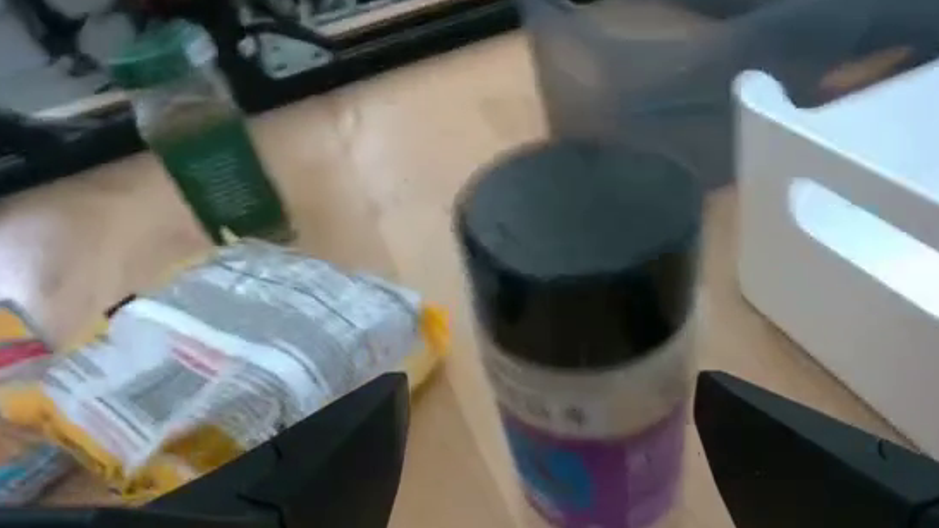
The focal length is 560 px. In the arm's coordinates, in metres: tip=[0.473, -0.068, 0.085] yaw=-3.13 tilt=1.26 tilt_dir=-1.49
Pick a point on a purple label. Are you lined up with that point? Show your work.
Purple label: pixel (601, 478)
Spot straight below the gripper: (550, 392)
Gap right in the image ≈ 0.007 m
Gap up in the image ≈ -0.004 m
Image right, in the arm's axes = (cos(yaw), sin(yaw)) = (cos(-3.13), sin(-3.13)) = (-1.000, -0.012)
Image up, in the arm's axes = (-sin(yaw), cos(yaw)) = (0.012, -1.000)
Move = gap right × image right + gap up × image up = 0.007 × (-1.000, -0.012) + (-0.004) × (0.012, -1.000) = (-0.007, 0.004) m
New position = tip + move = (0.473, -0.068) + (-0.007, 0.004) = (0.466, -0.064) m
Distance to move = √((-0.007)² + 0.004²) = 0.008 m
Lined up (within 0.02 m)? 0.008 < 0.02, so yes
